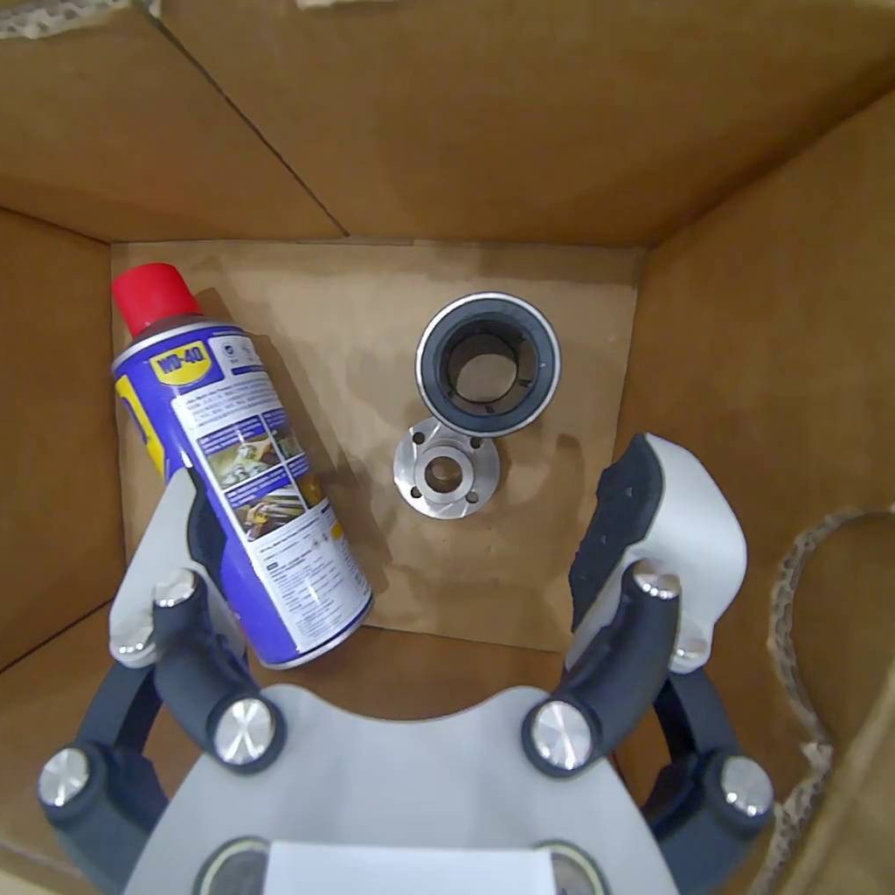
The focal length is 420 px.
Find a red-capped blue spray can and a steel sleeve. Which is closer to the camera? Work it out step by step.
Red-capped blue spray can: pixel (242, 472), depth ~ 17.7 cm
Steel sleeve: pixel (489, 361), depth ~ 21.3 cm
Comparison: 17.7 < 21.3
Closer: red-capped blue spray can
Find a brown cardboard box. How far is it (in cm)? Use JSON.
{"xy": [489, 129], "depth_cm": 10.8}
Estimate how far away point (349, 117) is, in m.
0.107
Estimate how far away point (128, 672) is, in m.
0.075
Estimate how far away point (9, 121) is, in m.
0.105
